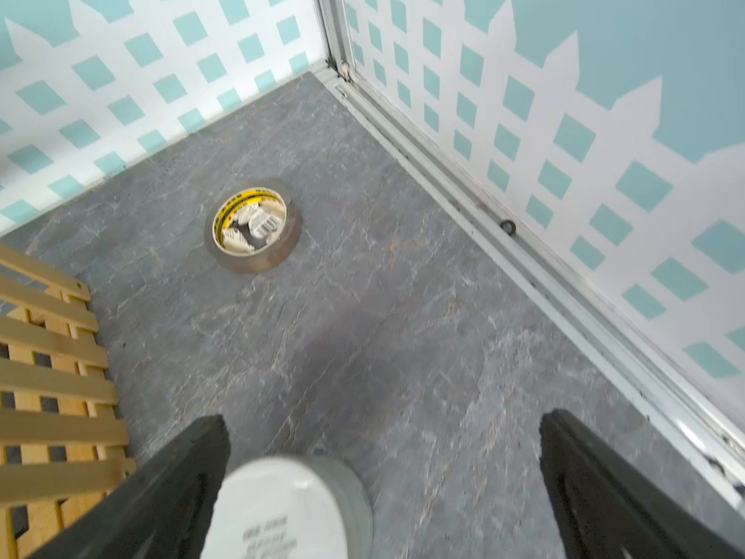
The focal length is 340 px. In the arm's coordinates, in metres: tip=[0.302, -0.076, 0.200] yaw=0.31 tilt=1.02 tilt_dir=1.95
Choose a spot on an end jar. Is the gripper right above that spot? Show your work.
End jar: pixel (284, 505)
Going straight down, the gripper lands at: (409, 463)
Offset right in the picture ≈ -0.061 m
Offset up in the picture ≈ -0.020 m
Picture right, in the arm's axes = (cos(yaw), sin(yaw)) = (cos(0.31), sin(0.31)) = (0.952, 0.305)
Picture up, in the arm's axes = (-sin(yaw), cos(yaw)) = (-0.305, 0.952)
Move = offset right × picture right + offset up × picture up = -0.061 × (0.952, 0.305) + (-0.020) × (-0.305, 0.952) = (-0.052, -0.038) m
New position = tip + move = (0.302, -0.076) + (-0.052, -0.038) = (0.250, -0.114) m
Distance to move = √((-0.052)² + (-0.038)²) = 0.064 m
Lined up (within 0.02 m)? 0.064 ≥ 0.02, so no
